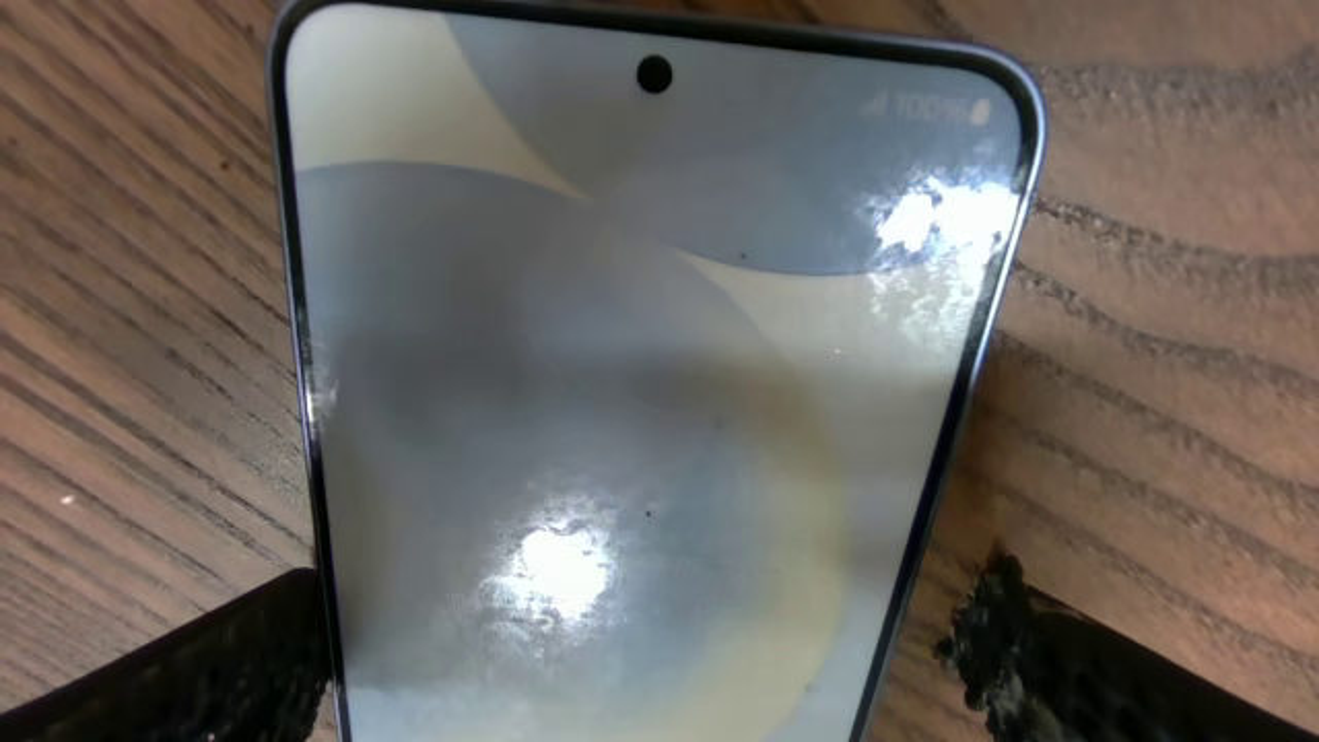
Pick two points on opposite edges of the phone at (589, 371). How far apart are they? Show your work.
Actual size ≈ 8.0 cm
Endpoints: (299, 371), (975, 371)
Size in the image = 975 - 299 = 676 px
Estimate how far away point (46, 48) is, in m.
0.071
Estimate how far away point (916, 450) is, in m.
0.080
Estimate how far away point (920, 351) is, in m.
0.076
